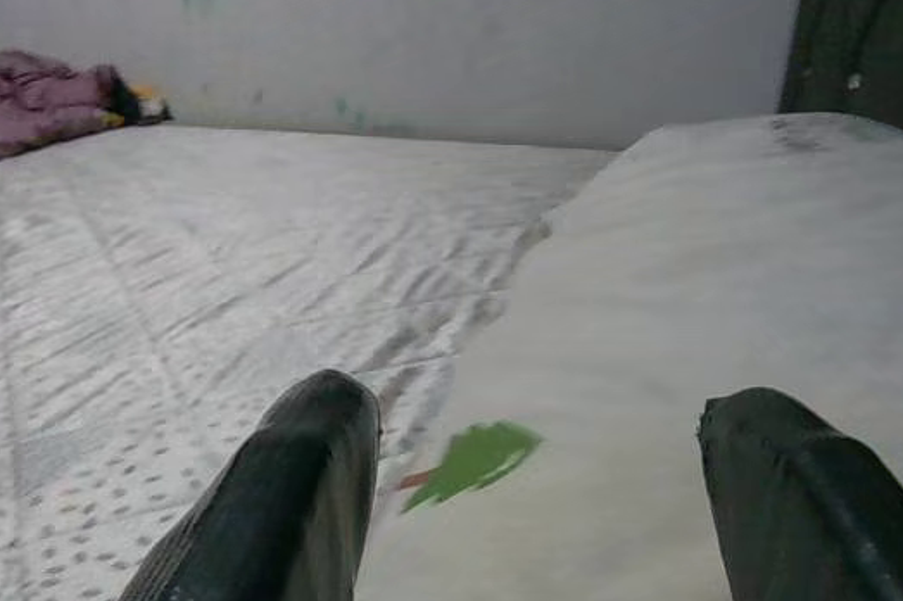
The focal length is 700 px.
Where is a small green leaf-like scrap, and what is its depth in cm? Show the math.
Position in the image: (470, 461)
Endpoints: (414, 488), (530, 430)
Size in the image = sqrt((530 - 414)**2 + (488 - 430)**2) = 130 px
Physical size ~ 4.4 cm
Distance from the camera = focal length * physical size / size in the image = 700 * 4.4 / 130 = 23.7 cm
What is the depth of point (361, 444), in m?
0.090
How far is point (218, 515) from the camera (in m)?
0.063
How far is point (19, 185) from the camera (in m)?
1.005
